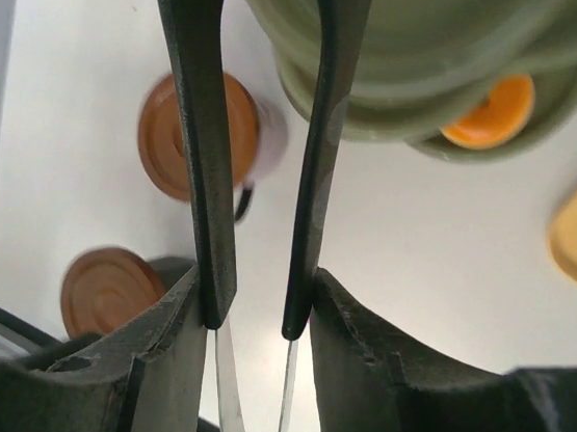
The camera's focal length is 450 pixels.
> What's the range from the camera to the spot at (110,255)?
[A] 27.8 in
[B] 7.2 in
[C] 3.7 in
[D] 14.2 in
D
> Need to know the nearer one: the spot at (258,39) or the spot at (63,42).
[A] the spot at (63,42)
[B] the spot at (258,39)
B
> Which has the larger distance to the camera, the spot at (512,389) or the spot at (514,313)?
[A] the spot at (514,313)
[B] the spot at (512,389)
A
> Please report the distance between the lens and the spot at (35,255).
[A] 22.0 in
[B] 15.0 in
A
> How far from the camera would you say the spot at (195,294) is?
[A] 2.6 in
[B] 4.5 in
B
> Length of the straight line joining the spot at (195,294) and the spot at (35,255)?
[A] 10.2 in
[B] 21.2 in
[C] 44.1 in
B
